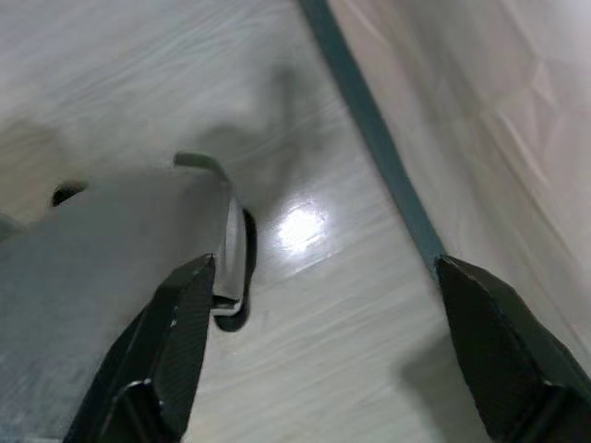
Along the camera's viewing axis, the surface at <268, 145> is 56.2 cm out.
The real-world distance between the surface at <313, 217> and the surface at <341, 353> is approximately 22.6 cm.
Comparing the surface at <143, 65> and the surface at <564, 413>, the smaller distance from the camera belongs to the surface at <564, 413>.
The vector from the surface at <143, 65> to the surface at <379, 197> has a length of 39.4 cm.
